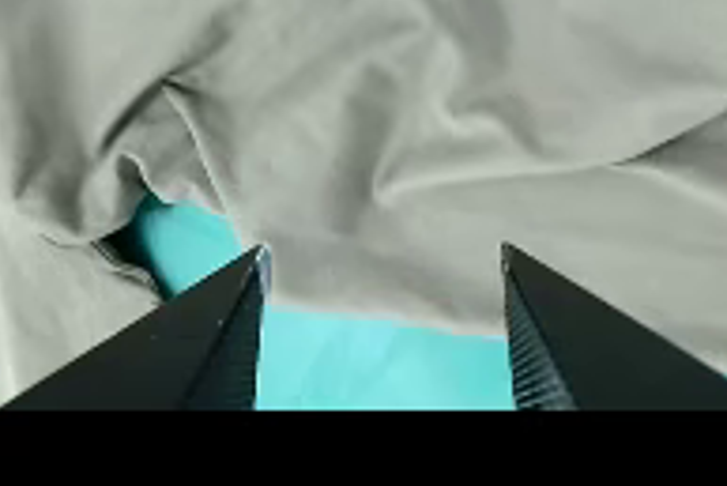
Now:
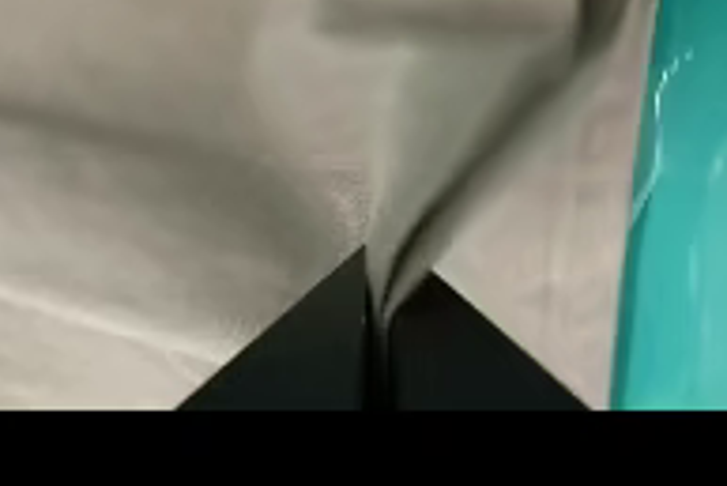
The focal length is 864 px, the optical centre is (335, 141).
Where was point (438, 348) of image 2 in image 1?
on the gripper
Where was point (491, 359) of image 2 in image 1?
on the gripper
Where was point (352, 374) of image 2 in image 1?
on the gripper
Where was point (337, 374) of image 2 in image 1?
on the gripper
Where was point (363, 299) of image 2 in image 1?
on the gripper
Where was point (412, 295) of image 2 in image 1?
on the gripper
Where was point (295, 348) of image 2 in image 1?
on the gripper
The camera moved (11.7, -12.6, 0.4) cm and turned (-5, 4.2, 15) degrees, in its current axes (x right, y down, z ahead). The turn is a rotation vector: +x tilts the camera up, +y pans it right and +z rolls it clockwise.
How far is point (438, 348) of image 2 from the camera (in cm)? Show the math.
Match in image 1: it moves with the camera, so can't triangulate
Depth by eye ≈ 12.0 cm
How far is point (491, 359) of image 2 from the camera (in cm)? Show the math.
Match in image 1: it moves with the camera, so can't triangulate
Depth by eye ≈ 11.5 cm
